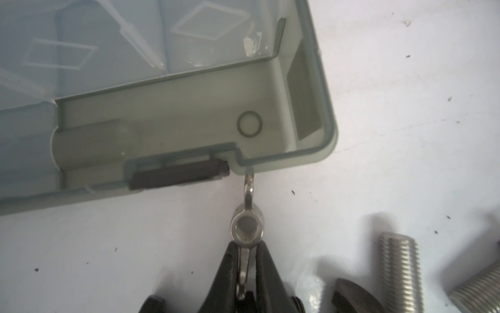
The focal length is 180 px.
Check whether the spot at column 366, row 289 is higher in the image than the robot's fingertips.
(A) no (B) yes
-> (A) no
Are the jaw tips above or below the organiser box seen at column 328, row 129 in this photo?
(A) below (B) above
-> (A) below
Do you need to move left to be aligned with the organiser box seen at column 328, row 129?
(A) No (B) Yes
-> (A) No
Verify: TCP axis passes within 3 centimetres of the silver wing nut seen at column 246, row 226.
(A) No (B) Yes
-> (B) Yes
